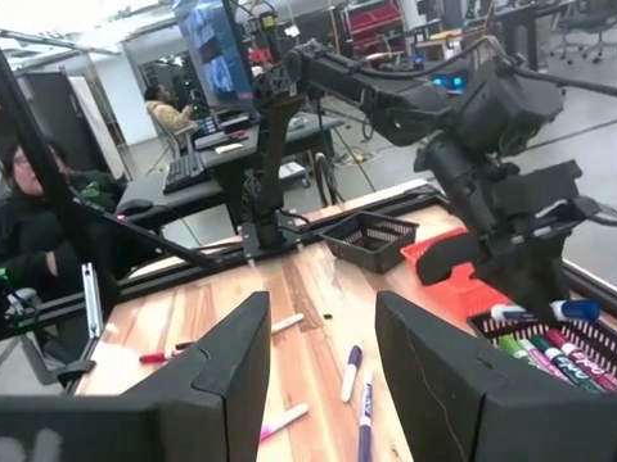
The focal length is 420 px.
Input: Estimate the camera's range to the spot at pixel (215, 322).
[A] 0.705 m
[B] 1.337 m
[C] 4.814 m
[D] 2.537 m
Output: A
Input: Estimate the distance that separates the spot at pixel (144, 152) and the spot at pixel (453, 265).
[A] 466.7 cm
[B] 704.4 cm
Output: A
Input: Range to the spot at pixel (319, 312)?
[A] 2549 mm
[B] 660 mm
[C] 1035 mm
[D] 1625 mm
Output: B
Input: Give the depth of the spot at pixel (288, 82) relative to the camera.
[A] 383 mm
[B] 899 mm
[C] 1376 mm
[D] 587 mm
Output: D
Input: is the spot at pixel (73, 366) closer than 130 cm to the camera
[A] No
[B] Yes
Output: B
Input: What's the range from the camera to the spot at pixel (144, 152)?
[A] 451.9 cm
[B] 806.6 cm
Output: A
